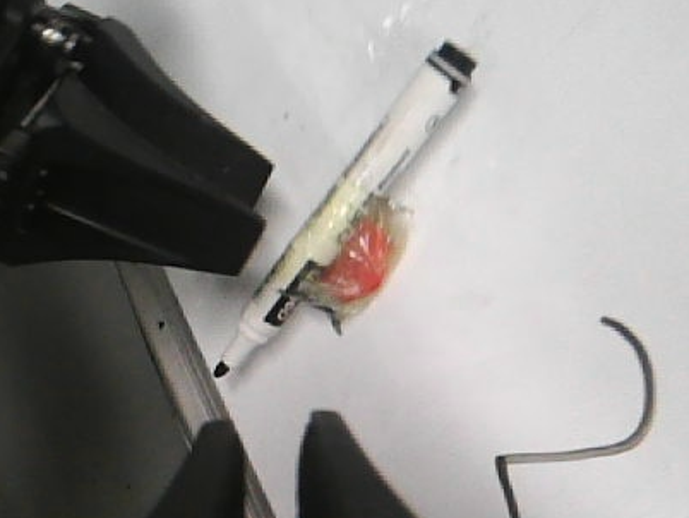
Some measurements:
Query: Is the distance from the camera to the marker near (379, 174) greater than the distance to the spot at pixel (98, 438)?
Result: No.
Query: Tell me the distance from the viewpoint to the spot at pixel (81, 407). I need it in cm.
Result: About 118.4 centimeters.
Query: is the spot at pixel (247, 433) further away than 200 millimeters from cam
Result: Yes.
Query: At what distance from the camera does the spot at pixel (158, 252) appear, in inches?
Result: About 9.4 inches.
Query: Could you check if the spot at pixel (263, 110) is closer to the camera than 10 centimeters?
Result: No.
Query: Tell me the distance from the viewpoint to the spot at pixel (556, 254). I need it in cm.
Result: About 26.3 centimeters.
